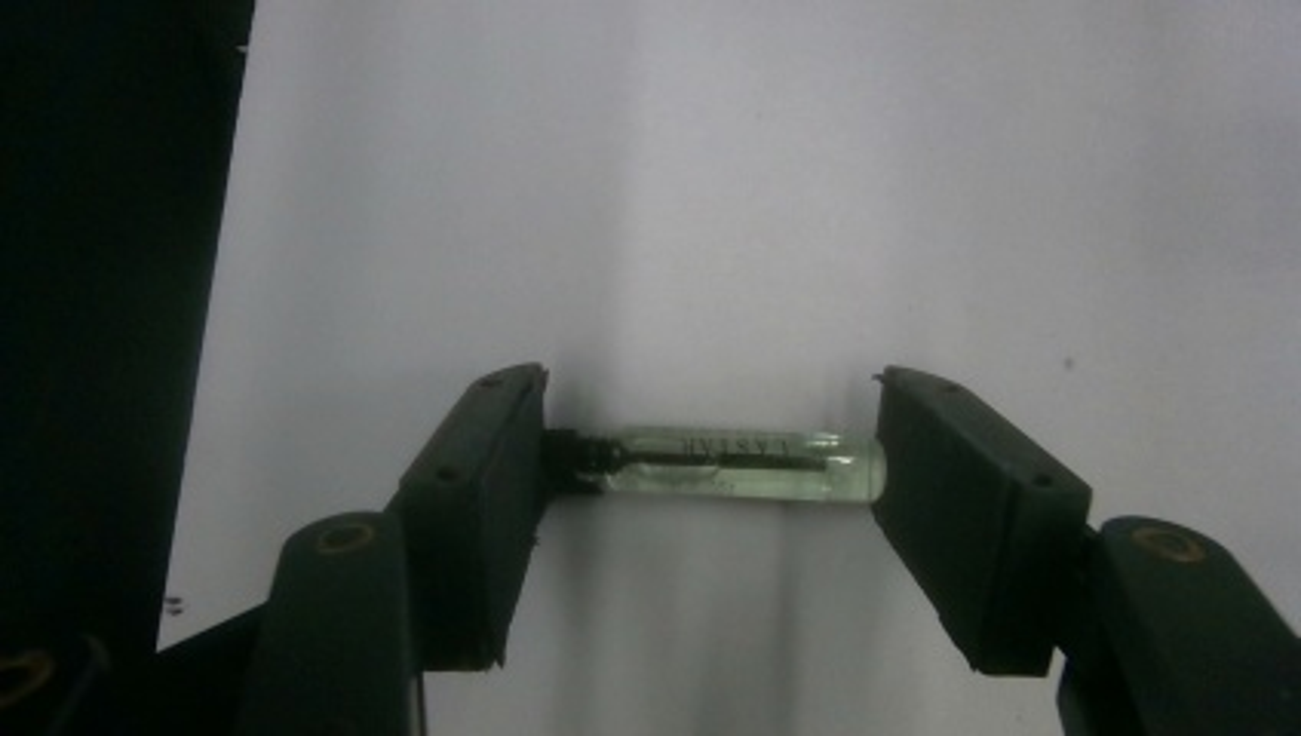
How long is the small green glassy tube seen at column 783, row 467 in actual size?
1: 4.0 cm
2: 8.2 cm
1
